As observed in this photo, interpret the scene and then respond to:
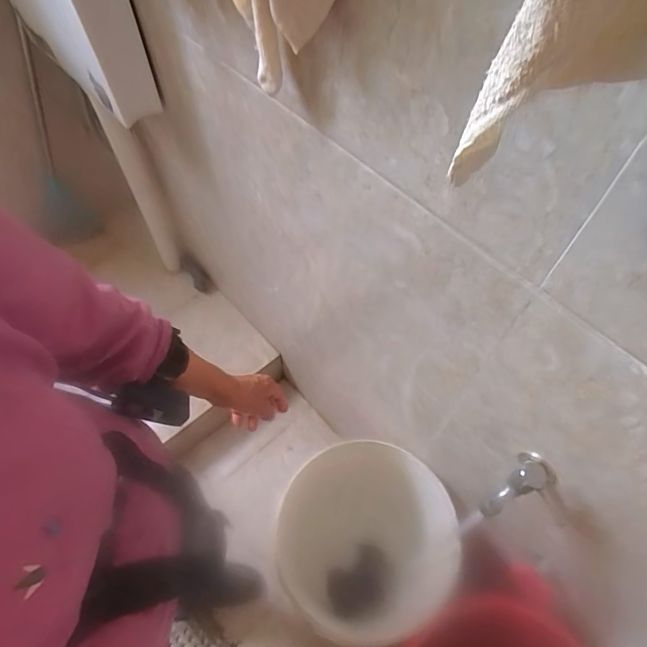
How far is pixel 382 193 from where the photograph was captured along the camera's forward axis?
0.463 meters

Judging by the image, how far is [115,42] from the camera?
657 mm

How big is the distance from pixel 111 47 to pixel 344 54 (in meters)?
0.449

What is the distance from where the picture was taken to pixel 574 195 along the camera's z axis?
0.999 ft

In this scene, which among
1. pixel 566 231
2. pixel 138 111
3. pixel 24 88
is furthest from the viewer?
pixel 24 88

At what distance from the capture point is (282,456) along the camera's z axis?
1172mm

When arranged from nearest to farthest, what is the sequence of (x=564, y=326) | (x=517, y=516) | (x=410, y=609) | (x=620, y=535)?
(x=564, y=326) < (x=620, y=535) < (x=517, y=516) < (x=410, y=609)

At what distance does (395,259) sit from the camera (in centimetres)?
51.9

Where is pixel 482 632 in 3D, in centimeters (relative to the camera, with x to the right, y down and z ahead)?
(31.7, 61.7, 90.7)

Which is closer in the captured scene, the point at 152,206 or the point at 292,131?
the point at 292,131

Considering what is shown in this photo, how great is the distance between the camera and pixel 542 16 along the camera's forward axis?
0.164 meters

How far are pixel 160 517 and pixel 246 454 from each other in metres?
0.833

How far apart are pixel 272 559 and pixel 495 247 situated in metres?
0.901

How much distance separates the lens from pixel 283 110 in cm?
51.2

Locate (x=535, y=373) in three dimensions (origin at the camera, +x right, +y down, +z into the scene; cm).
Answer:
(20.8, 4.9, 44.5)

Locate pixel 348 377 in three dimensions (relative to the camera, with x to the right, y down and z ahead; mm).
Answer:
(48, 106, 894)

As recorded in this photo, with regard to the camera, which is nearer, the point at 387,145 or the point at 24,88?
the point at 387,145

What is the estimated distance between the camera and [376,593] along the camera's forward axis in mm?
935

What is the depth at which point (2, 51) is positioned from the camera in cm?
92.4

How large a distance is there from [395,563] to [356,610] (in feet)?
0.386

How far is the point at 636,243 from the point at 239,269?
0.826 metres

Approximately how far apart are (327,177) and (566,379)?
0.329m
